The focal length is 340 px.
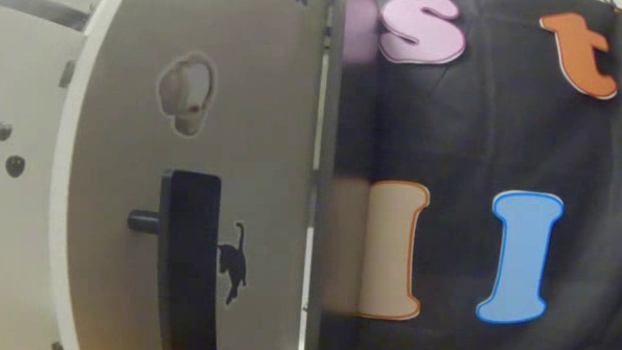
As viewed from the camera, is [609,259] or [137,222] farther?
[609,259]

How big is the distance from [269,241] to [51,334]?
54.6 cm

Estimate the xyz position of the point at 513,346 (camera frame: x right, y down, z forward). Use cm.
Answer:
(44.7, 40.4, 53.9)

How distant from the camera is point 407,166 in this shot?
637mm

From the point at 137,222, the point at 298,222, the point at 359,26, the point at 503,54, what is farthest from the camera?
the point at 503,54

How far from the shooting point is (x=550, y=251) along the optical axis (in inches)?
21.21

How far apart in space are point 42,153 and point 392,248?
697 mm

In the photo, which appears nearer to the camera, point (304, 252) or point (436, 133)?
point (304, 252)

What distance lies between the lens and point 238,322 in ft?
0.695

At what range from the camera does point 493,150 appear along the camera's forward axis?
1.935 ft

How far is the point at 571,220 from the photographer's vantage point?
0.529 m

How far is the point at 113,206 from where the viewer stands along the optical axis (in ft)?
0.391

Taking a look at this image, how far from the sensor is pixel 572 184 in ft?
1.755

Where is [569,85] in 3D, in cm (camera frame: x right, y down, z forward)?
(54.6, -25.3, 54.6)

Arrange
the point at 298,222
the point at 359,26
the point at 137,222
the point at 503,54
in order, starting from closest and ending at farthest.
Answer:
the point at 137,222 < the point at 298,222 < the point at 359,26 < the point at 503,54

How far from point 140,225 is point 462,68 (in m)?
0.681

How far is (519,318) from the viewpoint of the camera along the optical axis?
0.545m

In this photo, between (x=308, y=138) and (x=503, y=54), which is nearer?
(x=308, y=138)

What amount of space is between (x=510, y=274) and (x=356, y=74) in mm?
521

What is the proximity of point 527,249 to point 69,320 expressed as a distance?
0.709 m

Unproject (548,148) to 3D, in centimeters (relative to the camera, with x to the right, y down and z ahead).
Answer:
(47.4, -8.2, 55.6)

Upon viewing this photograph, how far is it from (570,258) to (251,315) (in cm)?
65.8

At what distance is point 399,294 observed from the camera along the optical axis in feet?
2.044
